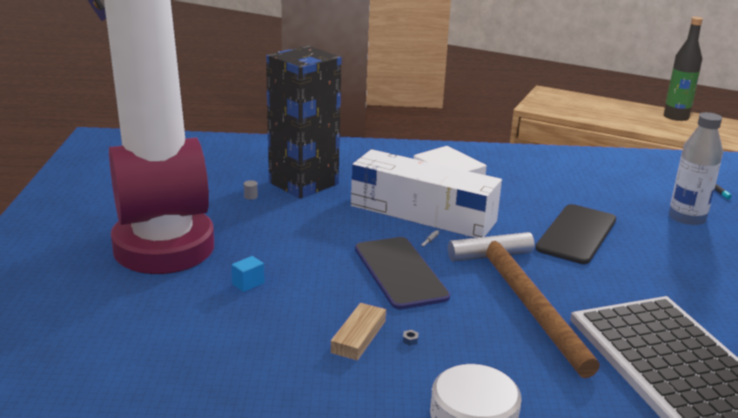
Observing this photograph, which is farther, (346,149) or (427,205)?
(346,149)

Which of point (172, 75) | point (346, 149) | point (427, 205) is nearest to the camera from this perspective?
point (172, 75)

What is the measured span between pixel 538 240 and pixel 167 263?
0.48m

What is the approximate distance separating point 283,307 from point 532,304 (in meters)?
0.29

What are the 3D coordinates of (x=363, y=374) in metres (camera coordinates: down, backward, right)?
(0.172, -0.879, -0.006)

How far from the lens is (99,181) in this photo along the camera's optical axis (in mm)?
1264

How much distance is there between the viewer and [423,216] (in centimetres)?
117.3

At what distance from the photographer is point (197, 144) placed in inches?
40.66

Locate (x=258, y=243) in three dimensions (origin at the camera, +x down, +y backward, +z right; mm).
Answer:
(45, -1116, -146)

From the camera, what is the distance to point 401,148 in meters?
1.42

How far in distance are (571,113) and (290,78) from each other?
156.3 centimetres

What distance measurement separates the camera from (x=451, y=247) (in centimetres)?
108.8

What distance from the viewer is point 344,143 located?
1.43 meters

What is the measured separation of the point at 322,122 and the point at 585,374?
0.53 meters

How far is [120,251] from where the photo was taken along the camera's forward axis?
40.82 inches

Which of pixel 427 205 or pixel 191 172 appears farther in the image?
pixel 427 205

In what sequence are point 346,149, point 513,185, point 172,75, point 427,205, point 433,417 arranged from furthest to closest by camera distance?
point 346,149, point 513,185, point 427,205, point 172,75, point 433,417

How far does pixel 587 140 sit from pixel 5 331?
1.91 metres

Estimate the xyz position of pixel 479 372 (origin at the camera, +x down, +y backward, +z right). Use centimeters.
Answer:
(16.1, -83.3, 10.9)

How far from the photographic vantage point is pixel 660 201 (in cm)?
127.2

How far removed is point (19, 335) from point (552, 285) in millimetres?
622

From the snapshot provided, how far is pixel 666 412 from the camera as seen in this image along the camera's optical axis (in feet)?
2.70
